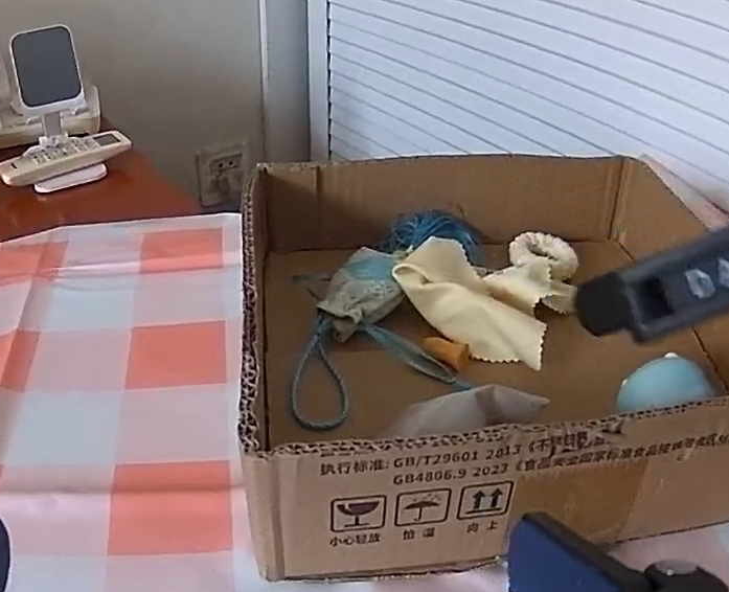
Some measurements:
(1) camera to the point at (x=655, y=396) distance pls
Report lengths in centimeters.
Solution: 33.1 cm.
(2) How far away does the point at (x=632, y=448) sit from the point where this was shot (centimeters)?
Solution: 28.4 cm.
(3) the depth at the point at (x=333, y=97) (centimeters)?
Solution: 111.3 cm.
